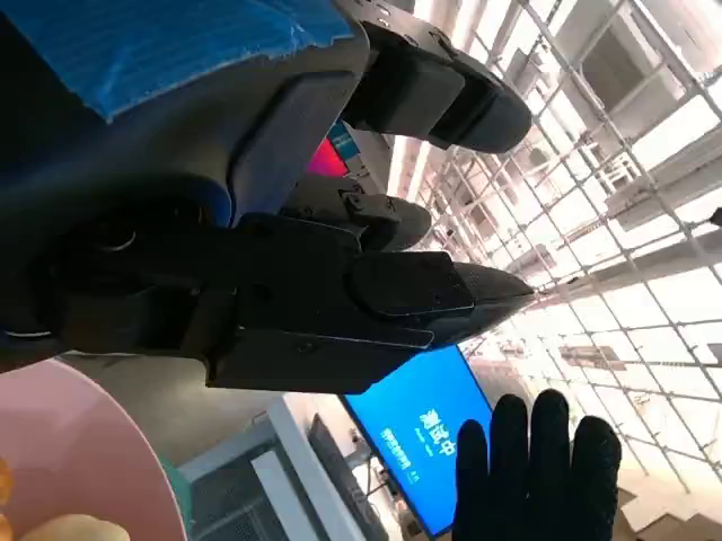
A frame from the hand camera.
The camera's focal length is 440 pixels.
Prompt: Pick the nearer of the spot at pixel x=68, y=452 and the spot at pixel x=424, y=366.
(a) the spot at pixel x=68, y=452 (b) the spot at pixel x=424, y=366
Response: a

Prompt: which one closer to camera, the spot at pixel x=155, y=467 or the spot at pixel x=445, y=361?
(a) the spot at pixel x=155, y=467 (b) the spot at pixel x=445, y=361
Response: a

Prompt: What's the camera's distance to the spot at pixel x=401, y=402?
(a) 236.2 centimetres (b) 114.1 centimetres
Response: b

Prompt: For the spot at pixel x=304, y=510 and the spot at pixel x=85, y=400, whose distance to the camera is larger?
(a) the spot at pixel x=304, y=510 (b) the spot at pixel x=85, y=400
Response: a

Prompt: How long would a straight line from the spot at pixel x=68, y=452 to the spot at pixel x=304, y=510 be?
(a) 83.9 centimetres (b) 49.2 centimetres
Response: a

